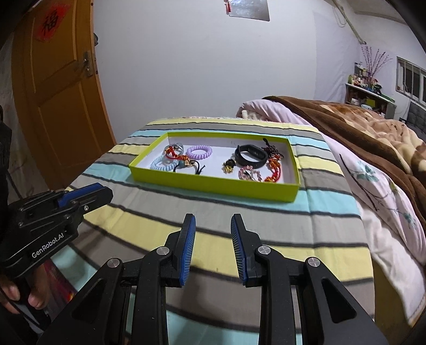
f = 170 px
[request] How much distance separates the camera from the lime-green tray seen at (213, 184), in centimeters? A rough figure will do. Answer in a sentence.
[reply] The distance from the camera to the lime-green tray seen at (213, 184) is 24 cm.
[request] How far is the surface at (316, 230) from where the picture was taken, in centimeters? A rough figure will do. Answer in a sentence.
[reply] Relative to the camera, the surface at (316, 230) sits at a depth of 18 cm.
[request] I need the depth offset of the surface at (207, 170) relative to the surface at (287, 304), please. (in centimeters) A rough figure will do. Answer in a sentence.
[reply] The depth offset of the surface at (207, 170) relative to the surface at (287, 304) is 25 cm.
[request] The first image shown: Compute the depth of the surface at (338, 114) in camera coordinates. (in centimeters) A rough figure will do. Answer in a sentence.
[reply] The picture puts the surface at (338, 114) at a depth of 63 cm.
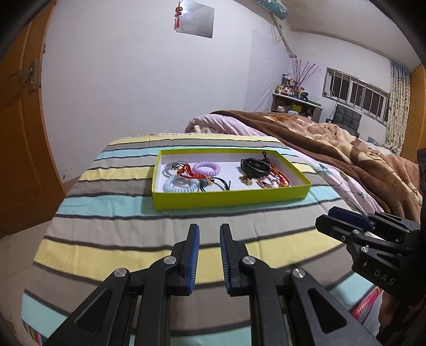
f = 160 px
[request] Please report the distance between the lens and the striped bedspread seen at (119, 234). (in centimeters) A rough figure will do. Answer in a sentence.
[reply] From the lens, the striped bedspread seen at (119, 234) is about 19 cm away.
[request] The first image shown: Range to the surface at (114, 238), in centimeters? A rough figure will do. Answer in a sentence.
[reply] The depth of the surface at (114, 238) is 19 cm.
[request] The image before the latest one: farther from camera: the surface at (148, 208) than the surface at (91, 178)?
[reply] no
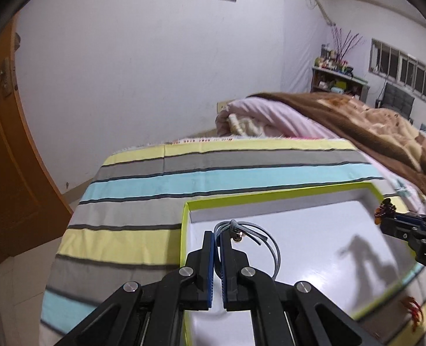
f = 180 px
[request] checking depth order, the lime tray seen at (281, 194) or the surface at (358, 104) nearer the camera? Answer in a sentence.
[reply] Weighing the lime tray seen at (281, 194) against the surface at (358, 104) for camera distance, the nearer is the lime tray seen at (281, 194).
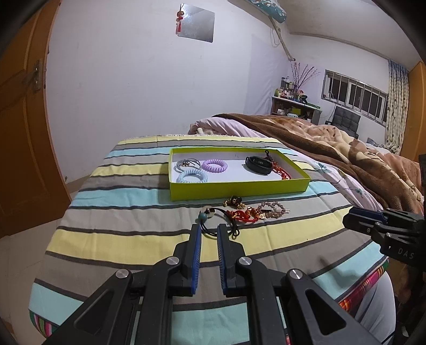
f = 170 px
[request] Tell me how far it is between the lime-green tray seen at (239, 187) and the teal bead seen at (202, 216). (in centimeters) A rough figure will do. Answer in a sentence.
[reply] Measured point to point, the lime-green tray seen at (239, 187) and the teal bead seen at (202, 216) are 8 cm apart.
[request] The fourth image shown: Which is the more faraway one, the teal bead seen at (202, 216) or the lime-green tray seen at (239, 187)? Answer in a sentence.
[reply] Comparing how far the teal bead seen at (202, 216) and the lime-green tray seen at (239, 187) are from the camera, the farther is the lime-green tray.
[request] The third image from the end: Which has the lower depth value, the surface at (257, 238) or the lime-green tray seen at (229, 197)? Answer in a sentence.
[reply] Measured from the camera, the closer of the surface at (257, 238) and the lime-green tray seen at (229, 197) is the surface at (257, 238).
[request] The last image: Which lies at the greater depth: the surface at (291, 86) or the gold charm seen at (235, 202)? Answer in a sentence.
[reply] Of the two, the surface at (291, 86) and the gold charm seen at (235, 202), the farther is the surface at (291, 86).
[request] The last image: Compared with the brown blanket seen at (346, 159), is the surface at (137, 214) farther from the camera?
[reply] no
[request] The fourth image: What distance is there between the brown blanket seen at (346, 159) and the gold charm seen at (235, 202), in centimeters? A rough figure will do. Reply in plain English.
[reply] Straight-line distance, the brown blanket seen at (346, 159) to the gold charm seen at (235, 202): 81 cm.
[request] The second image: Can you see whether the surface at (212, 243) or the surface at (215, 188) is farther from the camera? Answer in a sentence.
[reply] Given the surface at (212, 243) and the surface at (215, 188), the farther one from the lens is the surface at (215, 188).
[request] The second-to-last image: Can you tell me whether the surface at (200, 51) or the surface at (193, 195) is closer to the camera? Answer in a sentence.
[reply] The nearer to the camera, of the surface at (200, 51) and the surface at (193, 195), is the surface at (193, 195).
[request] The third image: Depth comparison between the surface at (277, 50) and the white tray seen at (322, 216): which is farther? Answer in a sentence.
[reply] Comparing how far the surface at (277, 50) and the white tray seen at (322, 216) are from the camera, the farther is the surface at (277, 50).
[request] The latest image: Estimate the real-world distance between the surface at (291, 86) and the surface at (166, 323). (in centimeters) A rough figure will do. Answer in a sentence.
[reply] Going straight from the surface at (291, 86) to the surface at (166, 323) covers 305 cm.
